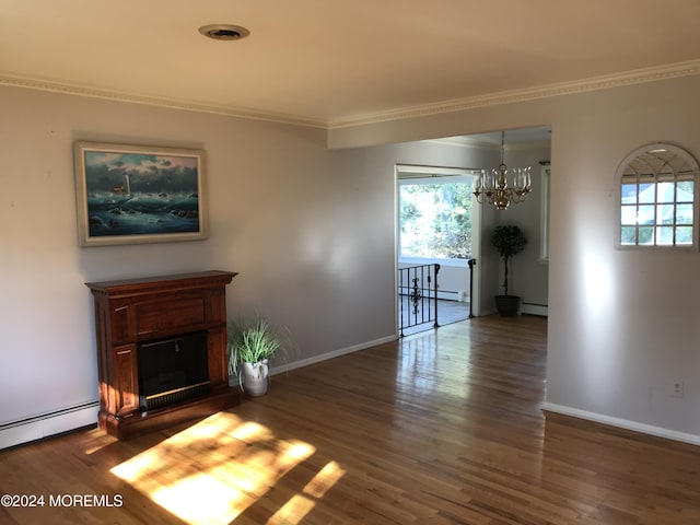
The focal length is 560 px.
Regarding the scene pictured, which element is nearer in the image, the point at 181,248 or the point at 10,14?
the point at 10,14

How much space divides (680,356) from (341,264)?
3.28 m

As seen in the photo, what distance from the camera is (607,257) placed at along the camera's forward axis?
3.98m

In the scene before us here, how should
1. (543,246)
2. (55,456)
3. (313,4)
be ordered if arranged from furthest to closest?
1. (543,246)
2. (55,456)
3. (313,4)

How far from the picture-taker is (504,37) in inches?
115

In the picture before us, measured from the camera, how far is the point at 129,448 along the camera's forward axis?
147 inches

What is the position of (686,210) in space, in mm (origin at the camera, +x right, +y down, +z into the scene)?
(2190, -338, 3662)

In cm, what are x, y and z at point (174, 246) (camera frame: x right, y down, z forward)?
(-143, -13, 458)

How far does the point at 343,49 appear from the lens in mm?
3084

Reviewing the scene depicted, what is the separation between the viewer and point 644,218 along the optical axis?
3.82 metres

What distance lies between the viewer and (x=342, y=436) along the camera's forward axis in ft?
12.8

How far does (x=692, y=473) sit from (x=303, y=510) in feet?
7.50

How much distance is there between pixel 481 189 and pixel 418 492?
4147mm

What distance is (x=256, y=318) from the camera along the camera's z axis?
205 inches

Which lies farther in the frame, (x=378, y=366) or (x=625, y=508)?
(x=378, y=366)

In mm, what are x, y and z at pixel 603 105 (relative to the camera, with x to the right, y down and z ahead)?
(1758, -1090, 3904)

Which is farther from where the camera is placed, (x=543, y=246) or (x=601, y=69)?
(x=543, y=246)

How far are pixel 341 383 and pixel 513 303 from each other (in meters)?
3.81

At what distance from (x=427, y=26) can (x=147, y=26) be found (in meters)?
1.34

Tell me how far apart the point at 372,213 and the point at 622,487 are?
384cm

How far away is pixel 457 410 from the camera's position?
4355 mm

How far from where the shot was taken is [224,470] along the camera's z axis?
3.42 m

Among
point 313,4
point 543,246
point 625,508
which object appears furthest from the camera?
point 543,246
